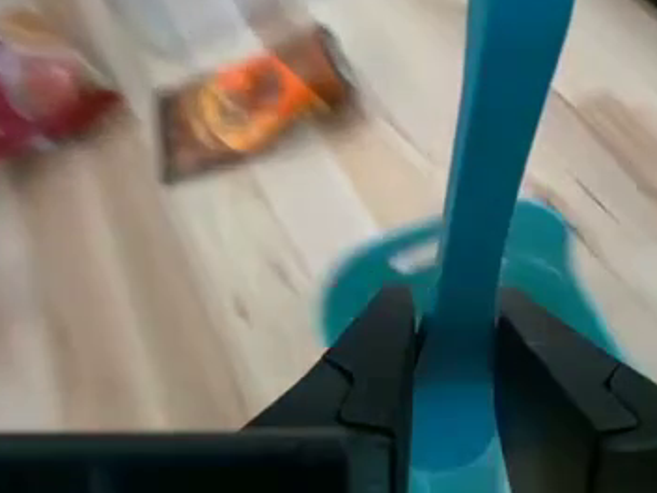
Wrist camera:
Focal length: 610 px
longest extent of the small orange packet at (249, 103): 11.9 cm
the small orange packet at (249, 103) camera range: 36.7 cm
